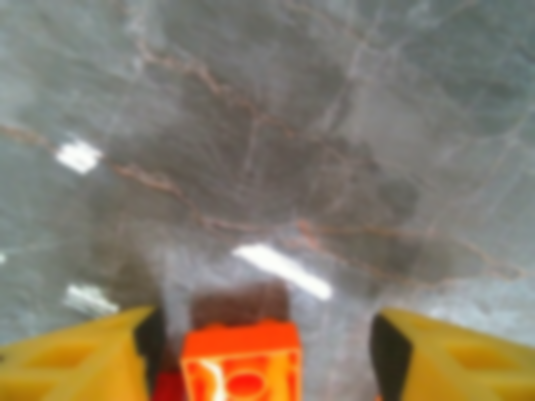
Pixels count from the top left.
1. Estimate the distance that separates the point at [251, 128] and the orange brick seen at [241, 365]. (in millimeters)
63
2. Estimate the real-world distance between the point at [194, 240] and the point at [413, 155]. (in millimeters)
59
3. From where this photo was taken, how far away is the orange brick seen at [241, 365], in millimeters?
88
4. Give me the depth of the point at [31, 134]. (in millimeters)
71
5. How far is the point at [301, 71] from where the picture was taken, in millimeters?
70
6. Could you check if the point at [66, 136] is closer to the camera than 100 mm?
yep
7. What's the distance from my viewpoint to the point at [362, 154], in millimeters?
80
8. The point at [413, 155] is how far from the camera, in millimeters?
81
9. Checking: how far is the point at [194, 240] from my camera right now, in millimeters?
86
